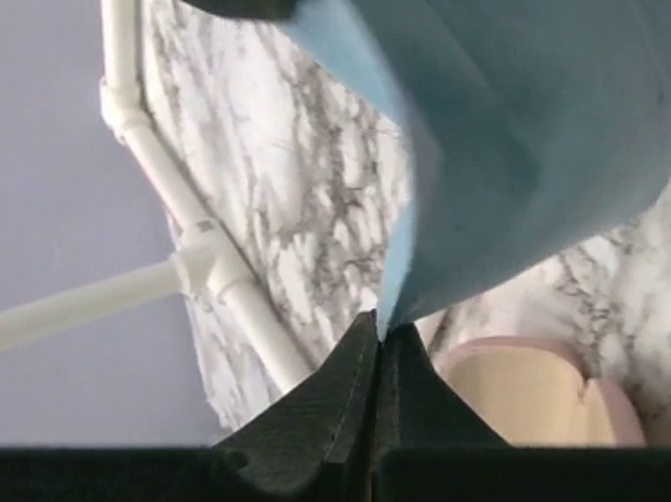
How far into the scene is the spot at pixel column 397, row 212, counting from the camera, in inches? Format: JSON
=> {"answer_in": 14.1}
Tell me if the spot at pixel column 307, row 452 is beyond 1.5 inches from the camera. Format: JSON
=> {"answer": true}
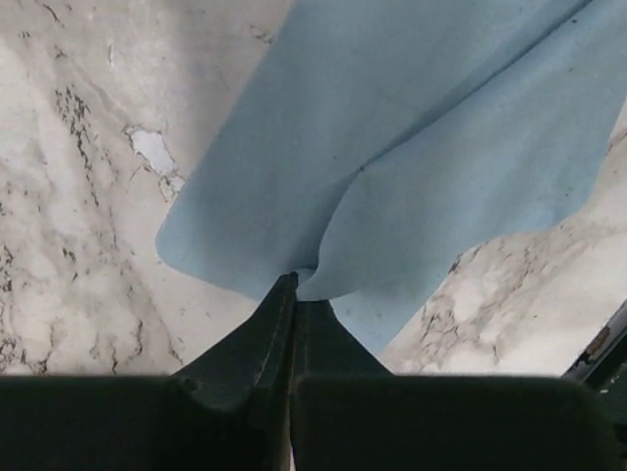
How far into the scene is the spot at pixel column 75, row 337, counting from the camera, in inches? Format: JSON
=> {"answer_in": 6.5}
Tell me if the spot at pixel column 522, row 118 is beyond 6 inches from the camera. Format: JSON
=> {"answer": false}
